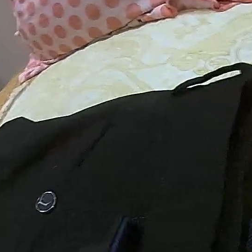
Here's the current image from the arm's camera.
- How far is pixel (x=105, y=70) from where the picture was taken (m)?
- 0.348 m.
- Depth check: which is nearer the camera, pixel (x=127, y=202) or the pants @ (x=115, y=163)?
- Pixel (x=127, y=202).
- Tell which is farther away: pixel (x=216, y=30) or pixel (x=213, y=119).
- Pixel (x=216, y=30).
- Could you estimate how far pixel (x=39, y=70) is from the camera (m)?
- 0.591 m.
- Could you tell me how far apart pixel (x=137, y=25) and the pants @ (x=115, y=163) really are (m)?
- 0.317 m.
